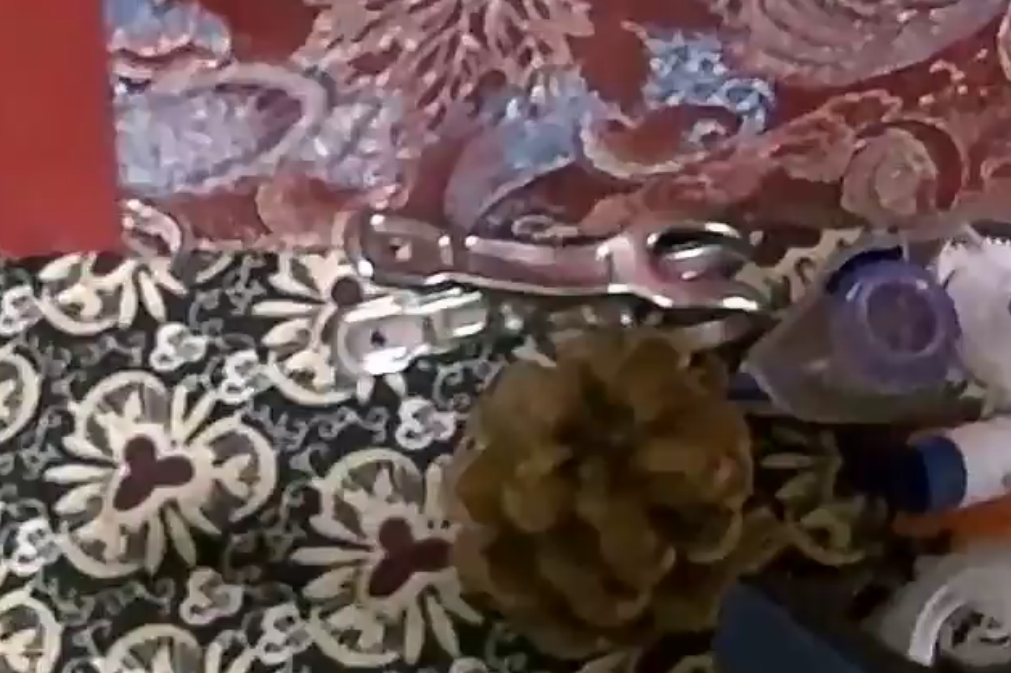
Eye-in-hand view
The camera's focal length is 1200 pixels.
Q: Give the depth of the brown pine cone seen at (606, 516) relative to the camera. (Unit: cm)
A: 17.9 centimeters
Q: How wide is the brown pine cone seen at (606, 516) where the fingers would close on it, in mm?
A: 51 millimeters
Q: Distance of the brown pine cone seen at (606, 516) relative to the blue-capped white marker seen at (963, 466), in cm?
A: 6.6 centimeters
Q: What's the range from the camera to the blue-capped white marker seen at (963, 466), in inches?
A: 7.2 inches
